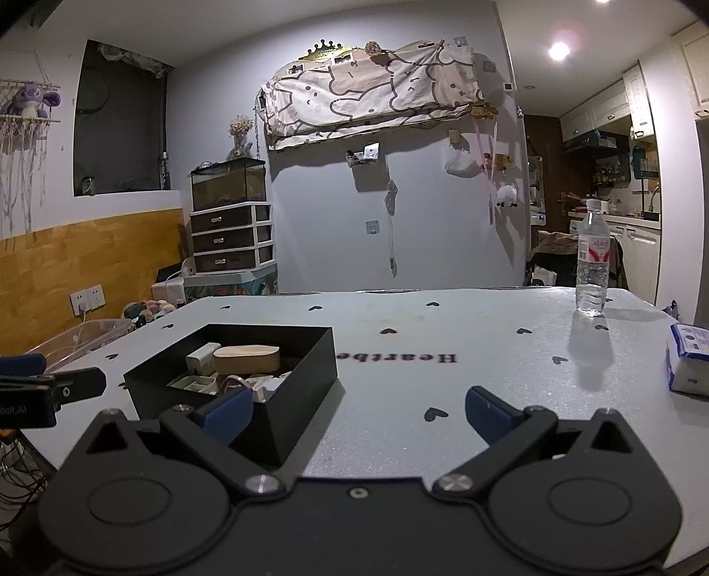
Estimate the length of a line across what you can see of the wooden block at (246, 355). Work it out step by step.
Actual size ≈ 3.6 cm
Endpoints: (246, 345), (247, 374)
Apparent size = √((247 − 246)² + (374 − 345)²) = 29 px
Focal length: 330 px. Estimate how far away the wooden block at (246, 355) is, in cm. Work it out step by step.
Distance = focal length × actual size / apparent size = 330 × 3.6 / 29 = 41.0 cm
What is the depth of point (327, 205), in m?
1.39
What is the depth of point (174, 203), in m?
1.47
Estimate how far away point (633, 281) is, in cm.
166.8
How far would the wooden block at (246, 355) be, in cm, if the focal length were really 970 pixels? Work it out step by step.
Distance = focal length × actual size / apparent size = 970 × 3.6 / 29 = 120.4 cm
